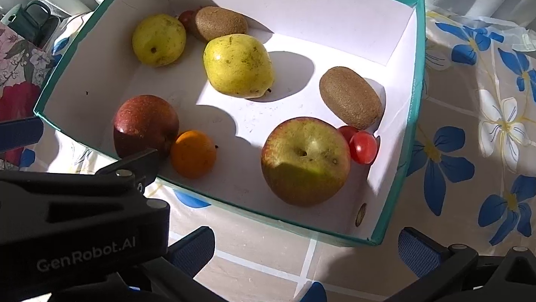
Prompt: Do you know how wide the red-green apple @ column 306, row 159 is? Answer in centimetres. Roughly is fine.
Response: 7 centimetres

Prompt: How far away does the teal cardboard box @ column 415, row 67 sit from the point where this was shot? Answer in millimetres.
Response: 184 millimetres

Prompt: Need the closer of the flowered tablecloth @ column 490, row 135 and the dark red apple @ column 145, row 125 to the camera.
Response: the dark red apple

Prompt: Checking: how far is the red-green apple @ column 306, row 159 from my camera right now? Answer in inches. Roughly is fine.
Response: 8 inches

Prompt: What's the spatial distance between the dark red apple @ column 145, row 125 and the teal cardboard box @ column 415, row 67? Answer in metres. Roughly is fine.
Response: 0.22 metres

